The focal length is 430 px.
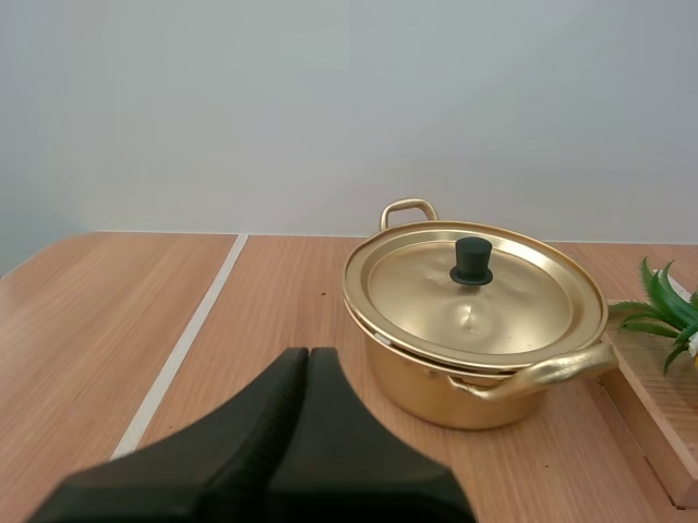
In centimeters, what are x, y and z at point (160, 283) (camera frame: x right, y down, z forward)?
(-19.0, 2.8, 41.8)

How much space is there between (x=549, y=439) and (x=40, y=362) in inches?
14.57

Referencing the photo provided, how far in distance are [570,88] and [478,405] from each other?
33.1cm

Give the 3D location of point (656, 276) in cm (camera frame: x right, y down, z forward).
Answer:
(21.6, 1.5, 30.2)

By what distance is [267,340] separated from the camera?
347 millimetres

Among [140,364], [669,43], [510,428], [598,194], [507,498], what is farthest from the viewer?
[598,194]

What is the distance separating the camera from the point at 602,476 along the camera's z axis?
24.4cm

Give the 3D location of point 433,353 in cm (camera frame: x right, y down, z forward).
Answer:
(4.2, 5.2, 22.5)

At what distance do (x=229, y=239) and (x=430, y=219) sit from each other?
0.245 m

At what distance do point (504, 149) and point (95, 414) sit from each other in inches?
16.83

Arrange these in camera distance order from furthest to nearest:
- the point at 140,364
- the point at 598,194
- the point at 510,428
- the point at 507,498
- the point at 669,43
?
the point at 598,194
the point at 669,43
the point at 140,364
the point at 510,428
the point at 507,498

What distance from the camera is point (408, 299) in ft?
0.893

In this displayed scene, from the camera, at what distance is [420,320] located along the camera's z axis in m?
0.255

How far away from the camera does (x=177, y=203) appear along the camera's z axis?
19.29 inches

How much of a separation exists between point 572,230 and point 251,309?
367 mm

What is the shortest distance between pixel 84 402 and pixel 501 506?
27.5 centimetres

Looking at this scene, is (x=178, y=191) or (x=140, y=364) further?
(x=178, y=191)

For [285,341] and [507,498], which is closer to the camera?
[507,498]

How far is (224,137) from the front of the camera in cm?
45.0

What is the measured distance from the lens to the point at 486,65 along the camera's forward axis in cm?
40.4

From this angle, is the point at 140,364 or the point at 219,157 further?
the point at 219,157

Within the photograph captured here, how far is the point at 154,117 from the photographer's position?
44.0cm

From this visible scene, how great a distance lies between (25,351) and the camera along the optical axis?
0.335 metres
